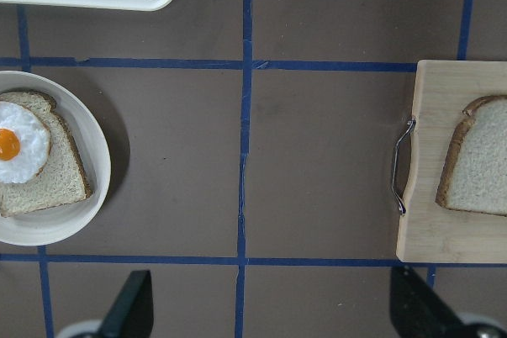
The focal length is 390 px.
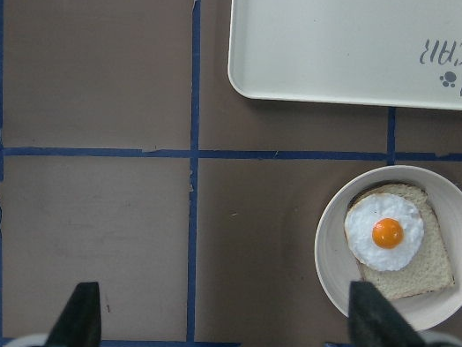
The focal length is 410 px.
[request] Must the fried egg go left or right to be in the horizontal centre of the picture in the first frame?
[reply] Right
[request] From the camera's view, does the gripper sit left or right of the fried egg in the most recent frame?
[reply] Left
